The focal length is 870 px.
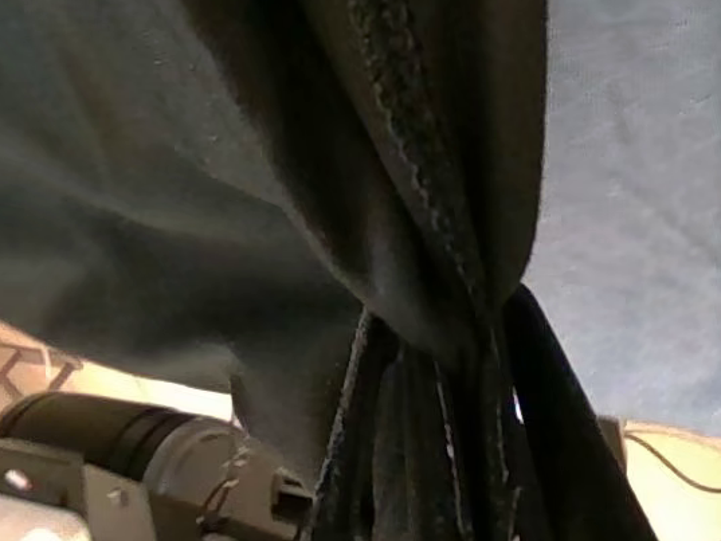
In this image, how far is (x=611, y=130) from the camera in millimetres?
131

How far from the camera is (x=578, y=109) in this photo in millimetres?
131

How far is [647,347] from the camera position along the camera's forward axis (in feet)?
0.532

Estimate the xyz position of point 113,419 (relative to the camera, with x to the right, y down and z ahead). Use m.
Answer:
(-0.134, 0.081, 0.464)

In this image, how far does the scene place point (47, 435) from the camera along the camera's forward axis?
466mm

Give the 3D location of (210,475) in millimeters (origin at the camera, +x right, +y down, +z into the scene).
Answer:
(-72, 99, 412)

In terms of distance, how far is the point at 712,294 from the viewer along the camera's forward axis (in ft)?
0.474

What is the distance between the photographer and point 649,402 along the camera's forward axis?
178 millimetres

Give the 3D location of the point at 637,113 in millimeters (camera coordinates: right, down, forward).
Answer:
(41, -23, 127)

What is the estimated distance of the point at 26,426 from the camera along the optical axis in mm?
478

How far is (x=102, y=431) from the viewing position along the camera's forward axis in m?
0.457

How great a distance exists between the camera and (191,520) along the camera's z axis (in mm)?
365
